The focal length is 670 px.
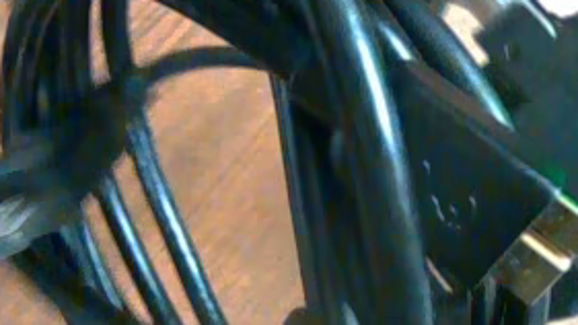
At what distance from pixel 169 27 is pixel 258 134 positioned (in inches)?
3.28

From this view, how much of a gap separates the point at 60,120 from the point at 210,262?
0.230 metres

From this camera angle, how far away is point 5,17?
409 mm

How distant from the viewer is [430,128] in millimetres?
85

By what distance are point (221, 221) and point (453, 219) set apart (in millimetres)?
309

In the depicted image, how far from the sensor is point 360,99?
7.1 cm

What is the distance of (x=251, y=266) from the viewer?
0.386 metres

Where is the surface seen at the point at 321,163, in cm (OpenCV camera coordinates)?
(0.4, 0.0, 8.2)

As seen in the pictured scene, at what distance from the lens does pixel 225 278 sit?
0.385 metres

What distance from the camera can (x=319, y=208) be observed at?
0.081 m

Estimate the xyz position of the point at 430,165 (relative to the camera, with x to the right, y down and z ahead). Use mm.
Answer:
(19, 0, 87)

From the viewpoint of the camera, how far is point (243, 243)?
388 mm

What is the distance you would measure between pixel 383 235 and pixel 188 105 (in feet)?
1.103

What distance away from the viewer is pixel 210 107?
39.9 cm

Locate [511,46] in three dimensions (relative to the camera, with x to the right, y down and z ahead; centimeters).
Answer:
(4.8, -2.5, 13.7)

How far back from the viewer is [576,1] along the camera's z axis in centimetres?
40.3
